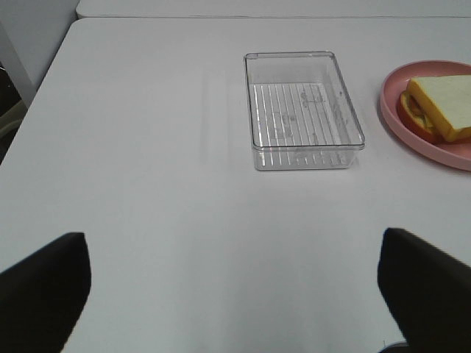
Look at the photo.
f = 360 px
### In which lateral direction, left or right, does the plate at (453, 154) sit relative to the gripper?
right

